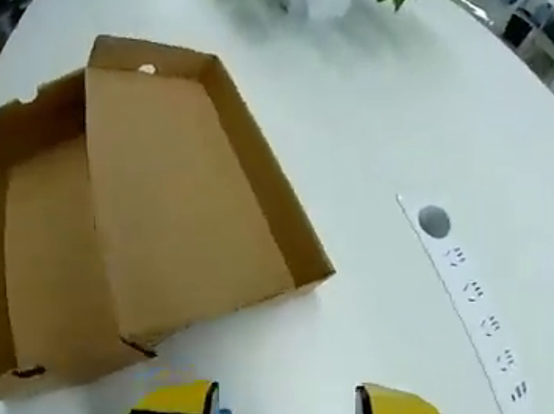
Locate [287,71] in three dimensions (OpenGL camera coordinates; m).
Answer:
(0.014, 0.195, -0.444)

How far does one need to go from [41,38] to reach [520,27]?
3.96m

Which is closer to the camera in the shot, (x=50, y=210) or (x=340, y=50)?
(x=50, y=210)

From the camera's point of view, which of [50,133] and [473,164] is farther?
[473,164]

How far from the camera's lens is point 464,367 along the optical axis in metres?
0.25

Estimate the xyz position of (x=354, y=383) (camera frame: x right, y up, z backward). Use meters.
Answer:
(0.065, -0.147, -0.243)

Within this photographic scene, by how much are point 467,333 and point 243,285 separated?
22.4 cm

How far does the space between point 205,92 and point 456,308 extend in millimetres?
366

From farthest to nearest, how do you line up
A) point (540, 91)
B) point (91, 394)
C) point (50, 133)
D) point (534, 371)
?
1. point (540, 91)
2. point (50, 133)
3. point (534, 371)
4. point (91, 394)

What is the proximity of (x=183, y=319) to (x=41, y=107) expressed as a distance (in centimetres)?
30.5

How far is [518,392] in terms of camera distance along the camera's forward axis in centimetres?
23.5

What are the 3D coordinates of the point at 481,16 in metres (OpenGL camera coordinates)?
(2.289, 2.241, -2.783)

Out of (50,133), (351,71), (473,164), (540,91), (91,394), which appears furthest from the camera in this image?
(540,91)

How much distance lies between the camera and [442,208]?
1.128ft

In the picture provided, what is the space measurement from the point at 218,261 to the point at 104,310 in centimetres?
12.1

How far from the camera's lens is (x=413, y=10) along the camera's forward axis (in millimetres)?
644

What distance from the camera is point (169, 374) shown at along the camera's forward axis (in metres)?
0.24

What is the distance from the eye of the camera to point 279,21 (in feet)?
1.73

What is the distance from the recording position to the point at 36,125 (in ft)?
1.03

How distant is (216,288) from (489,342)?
27.3cm

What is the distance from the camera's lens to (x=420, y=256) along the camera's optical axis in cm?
31.0

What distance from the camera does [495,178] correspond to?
0.38 m

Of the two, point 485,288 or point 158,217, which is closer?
point 158,217
